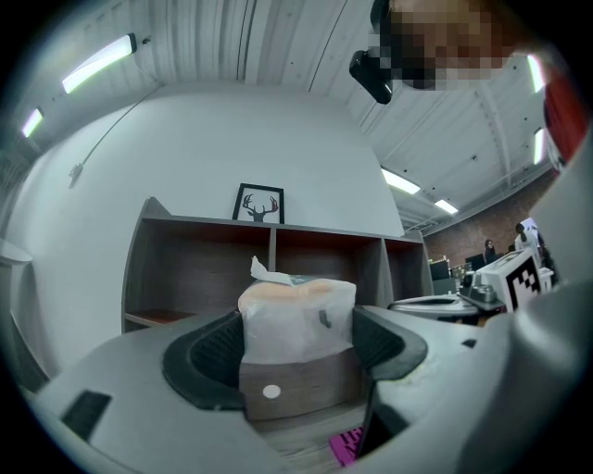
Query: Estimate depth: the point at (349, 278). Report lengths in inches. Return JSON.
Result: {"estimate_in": 17.2}
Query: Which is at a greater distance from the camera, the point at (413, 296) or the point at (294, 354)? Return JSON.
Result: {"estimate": "point at (413, 296)"}
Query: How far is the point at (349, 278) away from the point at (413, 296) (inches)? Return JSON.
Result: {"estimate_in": 11.8}
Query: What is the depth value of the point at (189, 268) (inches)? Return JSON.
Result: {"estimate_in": 12.5}
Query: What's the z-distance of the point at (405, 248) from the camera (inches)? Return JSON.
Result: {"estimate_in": 18.9}
